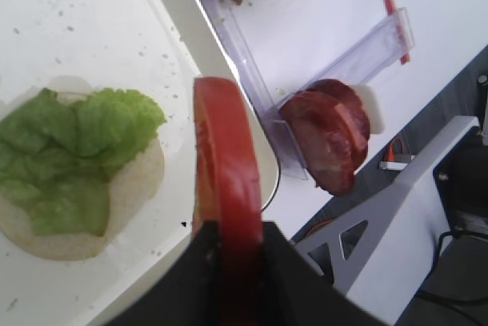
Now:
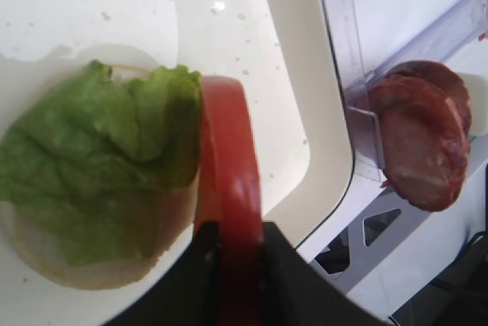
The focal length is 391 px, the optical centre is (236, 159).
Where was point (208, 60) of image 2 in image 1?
[141, 88]
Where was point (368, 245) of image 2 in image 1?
[346, 259]
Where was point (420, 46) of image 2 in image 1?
[338, 71]
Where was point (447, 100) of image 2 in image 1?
[338, 105]
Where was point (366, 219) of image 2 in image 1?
[341, 235]
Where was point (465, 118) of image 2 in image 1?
[361, 119]
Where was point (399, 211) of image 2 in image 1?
[366, 221]
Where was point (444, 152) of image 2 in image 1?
[329, 141]
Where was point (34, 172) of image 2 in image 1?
[6, 164]
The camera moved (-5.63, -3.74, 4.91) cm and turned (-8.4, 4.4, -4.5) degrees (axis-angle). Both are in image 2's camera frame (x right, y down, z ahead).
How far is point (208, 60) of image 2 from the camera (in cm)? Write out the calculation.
Same point in image 1: (141, 88)
Lens distortion: small
Corrected for the turn = (141, 88) rotated by (8.4, -4.4, 4.5) degrees = (113, 15)
Parallax in x = 113 - 208 = -95 px
Pixels from centre = 113 - 236 = -123 px
Depth = (focal length × move right - pixels from centre × move ahead) / parallax = (391 × (-5.63) - (-123) × 4.91) / (-95) = (-2201.33 - (-603.93)) / (-95) = -1597.4 / (-95) = 16.8 cm
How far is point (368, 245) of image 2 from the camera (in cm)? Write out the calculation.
Same point in image 1: (346, 259)
Lens distortion: small
Corrected for the turn = (346, 259) rotated by (8.4, -4.4, 4.5) degrees = (306, 205)
Parallax in x = 306 - 368 = -62 px
Pixels from centre = 306 - 236 = 70 px
Depth = (focal length × move right - pixels from centre × move ahead) / parallax = (391 × (-5.63) - 70 × 4.91) / (-62) = (-2201.33 - 343.7) / (-62) = -2545.03 / (-62) = 41.0 cm
